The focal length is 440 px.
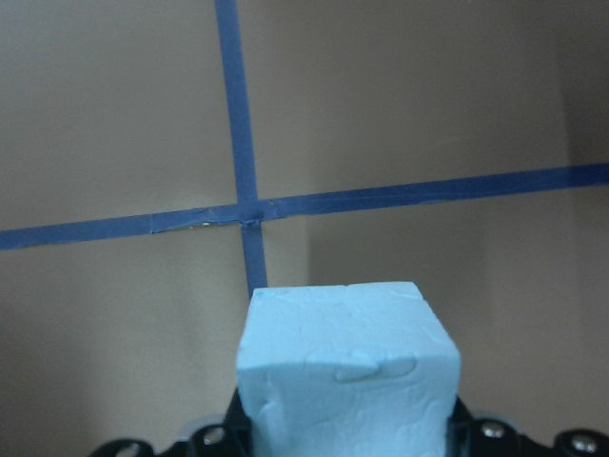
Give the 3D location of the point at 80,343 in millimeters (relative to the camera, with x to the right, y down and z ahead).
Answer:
(-117, 59, 228)

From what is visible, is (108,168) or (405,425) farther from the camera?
(108,168)

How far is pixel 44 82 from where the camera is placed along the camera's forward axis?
0.714 feet

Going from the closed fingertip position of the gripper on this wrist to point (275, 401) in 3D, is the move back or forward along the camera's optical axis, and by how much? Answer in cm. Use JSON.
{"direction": "back", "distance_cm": 4.2}

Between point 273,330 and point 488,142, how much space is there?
0.137m

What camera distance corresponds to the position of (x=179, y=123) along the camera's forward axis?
21.4cm

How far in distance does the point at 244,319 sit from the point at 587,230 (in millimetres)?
167

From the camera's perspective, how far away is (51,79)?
0.217m

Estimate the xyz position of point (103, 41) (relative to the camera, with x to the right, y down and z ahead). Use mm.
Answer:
(-98, -91, 214)

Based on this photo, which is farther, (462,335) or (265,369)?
(462,335)

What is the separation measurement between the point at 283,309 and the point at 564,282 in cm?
14.2

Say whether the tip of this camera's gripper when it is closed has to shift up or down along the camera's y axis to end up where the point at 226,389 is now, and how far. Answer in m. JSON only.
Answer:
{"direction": "down", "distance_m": 0.024}

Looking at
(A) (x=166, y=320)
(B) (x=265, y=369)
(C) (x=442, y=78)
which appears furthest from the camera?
(A) (x=166, y=320)

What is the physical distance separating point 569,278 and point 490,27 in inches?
4.77

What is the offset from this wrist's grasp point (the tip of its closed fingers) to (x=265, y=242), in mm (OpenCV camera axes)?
(-32, -51, 56)

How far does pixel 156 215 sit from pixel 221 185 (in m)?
0.036

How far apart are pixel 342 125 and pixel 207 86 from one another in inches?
2.63

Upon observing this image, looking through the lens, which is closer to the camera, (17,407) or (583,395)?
(583,395)

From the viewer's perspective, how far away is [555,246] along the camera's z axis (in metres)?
0.205

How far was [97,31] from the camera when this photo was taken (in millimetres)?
213

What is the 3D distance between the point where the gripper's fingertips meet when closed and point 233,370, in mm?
81

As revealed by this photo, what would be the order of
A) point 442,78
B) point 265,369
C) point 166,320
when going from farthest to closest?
point 166,320
point 442,78
point 265,369

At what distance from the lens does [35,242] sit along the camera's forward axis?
0.739ft

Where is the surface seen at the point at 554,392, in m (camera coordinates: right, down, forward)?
(0.119, 0.079, 0.211)

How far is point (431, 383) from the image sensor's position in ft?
0.386

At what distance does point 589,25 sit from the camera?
19.6cm

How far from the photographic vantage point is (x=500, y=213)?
0.206 meters
